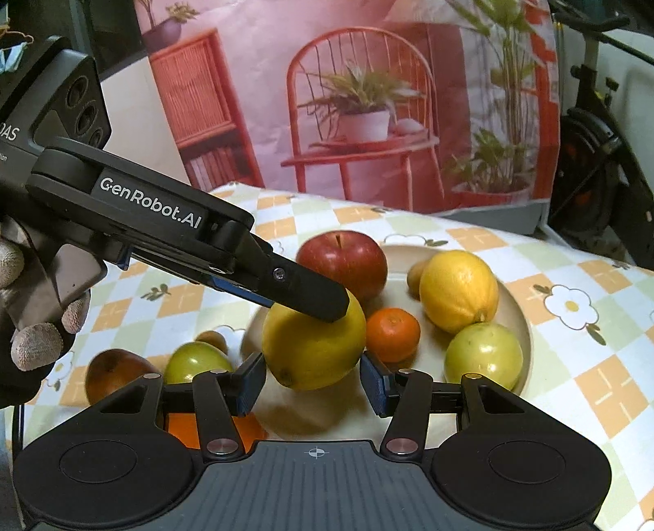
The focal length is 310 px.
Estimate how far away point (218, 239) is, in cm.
8.4
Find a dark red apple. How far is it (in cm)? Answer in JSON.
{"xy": [348, 257], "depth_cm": 21.0}
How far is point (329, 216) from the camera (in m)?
0.40
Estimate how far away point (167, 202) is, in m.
0.08
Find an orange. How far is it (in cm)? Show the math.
Position in the image: (391, 329)
Edge pixels: (393, 308), (393, 362)
Span in pixels = 362 - 308 = 54 px
True span ≈ 3.5 cm
Distance = focal length · true span / span in pixels = 310 · 3.5 / 54 = 20.1 cm
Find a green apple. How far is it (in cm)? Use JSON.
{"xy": [194, 358], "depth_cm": 18.3}
